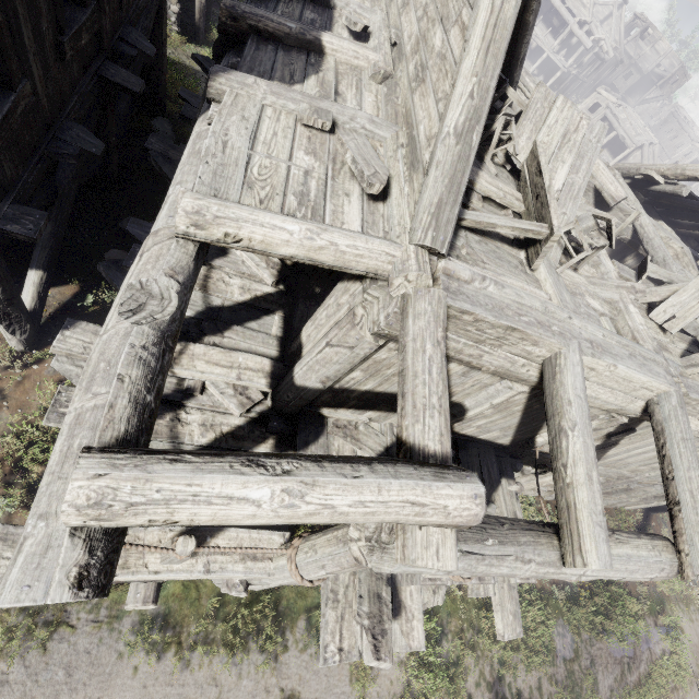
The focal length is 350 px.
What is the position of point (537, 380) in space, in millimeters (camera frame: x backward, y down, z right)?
(-4656, 415, 2510)

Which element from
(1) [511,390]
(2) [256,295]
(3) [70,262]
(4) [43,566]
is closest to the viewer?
(4) [43,566]

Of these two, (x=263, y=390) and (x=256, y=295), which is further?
(x=256, y=295)

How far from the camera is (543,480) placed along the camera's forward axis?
379 inches

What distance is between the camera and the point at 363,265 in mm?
3549

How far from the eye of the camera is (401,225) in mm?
3744

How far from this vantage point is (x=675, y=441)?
4836 mm

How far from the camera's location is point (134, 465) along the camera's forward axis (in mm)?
1932

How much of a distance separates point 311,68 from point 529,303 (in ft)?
14.6

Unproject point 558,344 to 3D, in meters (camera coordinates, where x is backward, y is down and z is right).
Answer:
(-4.20, -0.06, 2.51)

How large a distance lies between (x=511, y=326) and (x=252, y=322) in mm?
4018

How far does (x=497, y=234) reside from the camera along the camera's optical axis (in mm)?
5156

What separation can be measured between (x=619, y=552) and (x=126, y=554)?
5.64 meters

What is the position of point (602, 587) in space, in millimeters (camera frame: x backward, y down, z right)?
(-11047, 7508, 7992)

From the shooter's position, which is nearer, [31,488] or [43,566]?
[43,566]

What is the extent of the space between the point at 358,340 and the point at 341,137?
99.9 inches

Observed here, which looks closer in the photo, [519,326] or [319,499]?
[319,499]

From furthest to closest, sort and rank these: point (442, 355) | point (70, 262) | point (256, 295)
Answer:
point (70, 262), point (256, 295), point (442, 355)

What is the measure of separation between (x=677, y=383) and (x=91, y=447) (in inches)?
277

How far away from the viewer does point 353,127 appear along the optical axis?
4.57 m

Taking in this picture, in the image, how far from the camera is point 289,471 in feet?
6.98

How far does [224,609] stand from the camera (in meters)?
5.98

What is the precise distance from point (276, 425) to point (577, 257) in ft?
16.8
